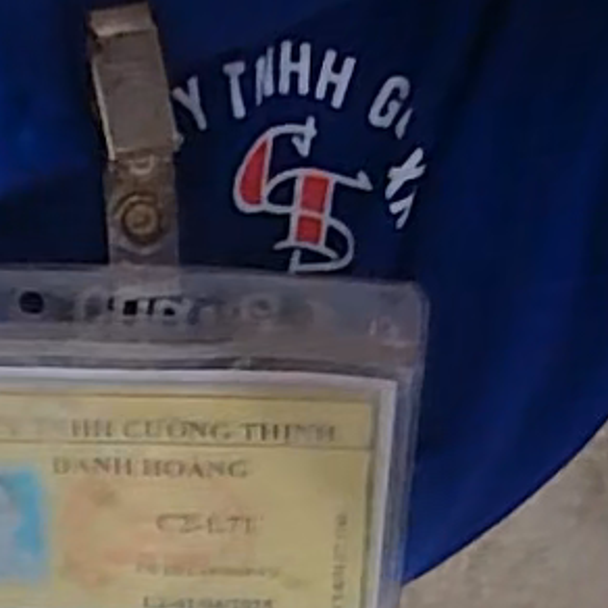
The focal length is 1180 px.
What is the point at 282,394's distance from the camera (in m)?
0.21

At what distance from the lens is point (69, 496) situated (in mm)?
225

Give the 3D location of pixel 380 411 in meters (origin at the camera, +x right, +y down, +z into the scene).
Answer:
(0.014, 0.020, 0.216)

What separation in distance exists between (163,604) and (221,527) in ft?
0.08

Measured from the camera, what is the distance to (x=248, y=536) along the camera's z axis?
22.8 cm

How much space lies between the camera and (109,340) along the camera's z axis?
0.21 metres

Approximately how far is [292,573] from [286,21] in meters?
0.11

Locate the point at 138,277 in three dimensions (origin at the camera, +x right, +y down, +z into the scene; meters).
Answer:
(-0.028, -0.004, 0.203)

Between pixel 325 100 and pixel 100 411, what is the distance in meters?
0.07

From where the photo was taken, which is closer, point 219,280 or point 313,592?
point 219,280

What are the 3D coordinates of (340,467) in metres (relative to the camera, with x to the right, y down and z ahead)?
(0.007, 0.031, 0.222)

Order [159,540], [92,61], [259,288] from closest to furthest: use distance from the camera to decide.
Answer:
1. [92,61]
2. [259,288]
3. [159,540]

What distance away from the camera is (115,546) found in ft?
0.75

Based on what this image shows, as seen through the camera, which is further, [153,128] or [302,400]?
[302,400]

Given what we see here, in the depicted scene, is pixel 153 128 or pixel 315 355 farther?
pixel 315 355

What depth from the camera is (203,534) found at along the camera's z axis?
0.750ft

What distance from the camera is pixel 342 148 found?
20.9 centimetres

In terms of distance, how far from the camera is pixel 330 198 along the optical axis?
21.6cm

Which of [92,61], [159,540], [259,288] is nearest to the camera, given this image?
[92,61]

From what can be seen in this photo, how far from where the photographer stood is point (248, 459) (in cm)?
22.1

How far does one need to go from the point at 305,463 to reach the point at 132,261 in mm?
52

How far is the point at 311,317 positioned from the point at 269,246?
2.3 cm

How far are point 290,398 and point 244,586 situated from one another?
0.04m
